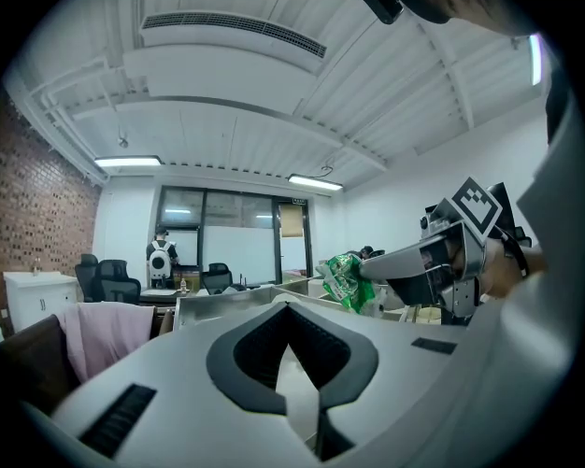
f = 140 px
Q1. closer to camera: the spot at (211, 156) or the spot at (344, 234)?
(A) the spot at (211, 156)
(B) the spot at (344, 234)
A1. A

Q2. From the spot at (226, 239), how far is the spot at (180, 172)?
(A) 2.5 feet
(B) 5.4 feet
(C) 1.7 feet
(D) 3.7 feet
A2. B

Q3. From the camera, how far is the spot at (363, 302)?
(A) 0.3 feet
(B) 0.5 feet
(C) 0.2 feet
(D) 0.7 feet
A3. B

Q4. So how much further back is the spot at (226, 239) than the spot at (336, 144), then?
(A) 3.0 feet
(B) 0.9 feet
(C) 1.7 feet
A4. A

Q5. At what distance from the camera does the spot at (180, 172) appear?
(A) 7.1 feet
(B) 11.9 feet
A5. A

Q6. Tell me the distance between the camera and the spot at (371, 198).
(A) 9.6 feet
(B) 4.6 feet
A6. A

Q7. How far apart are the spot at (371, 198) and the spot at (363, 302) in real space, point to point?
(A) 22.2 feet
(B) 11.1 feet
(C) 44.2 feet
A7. B

